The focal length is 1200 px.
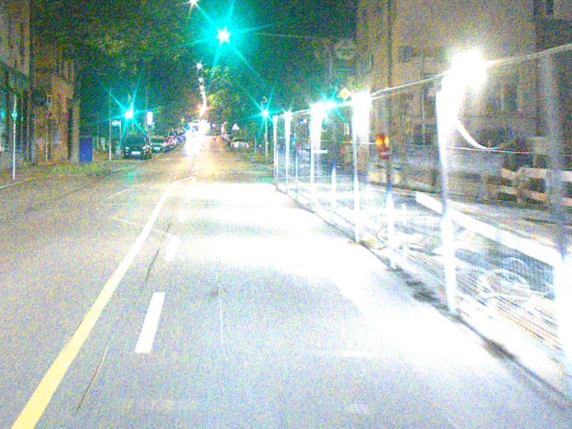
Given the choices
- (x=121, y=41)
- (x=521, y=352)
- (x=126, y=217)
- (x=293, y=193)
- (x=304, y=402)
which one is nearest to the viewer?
(x=304, y=402)

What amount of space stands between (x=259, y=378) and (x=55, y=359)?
153 cm

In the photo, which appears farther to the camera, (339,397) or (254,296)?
(254,296)

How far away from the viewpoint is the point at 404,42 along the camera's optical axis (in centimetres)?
4282

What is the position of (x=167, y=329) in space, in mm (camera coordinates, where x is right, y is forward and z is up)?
(-942, 9636, -873)

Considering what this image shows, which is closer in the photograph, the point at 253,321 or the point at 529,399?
the point at 529,399

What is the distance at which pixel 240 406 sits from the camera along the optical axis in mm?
7088

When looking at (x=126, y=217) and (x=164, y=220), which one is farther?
(x=126, y=217)

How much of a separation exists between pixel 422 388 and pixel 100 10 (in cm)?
4025

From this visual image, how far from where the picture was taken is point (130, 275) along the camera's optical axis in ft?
43.2

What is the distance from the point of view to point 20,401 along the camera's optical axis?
7014 mm

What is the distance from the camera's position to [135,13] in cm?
4767

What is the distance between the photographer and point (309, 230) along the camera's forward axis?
19741mm

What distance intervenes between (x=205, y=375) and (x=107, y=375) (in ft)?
2.08

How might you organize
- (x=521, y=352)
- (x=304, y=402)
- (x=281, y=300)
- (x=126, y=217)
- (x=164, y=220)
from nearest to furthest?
1. (x=304, y=402)
2. (x=521, y=352)
3. (x=281, y=300)
4. (x=164, y=220)
5. (x=126, y=217)

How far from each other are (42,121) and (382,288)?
184 feet

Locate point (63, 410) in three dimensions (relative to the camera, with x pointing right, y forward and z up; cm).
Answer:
(-125, 678, -105)

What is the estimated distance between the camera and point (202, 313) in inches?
410

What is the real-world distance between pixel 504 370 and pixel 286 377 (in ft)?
4.90

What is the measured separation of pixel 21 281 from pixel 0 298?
4.43 ft

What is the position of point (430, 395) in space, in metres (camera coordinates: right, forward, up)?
(0.87, 7.43, -1.04)

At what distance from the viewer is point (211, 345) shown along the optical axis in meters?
8.93

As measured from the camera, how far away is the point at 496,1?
42.9 meters
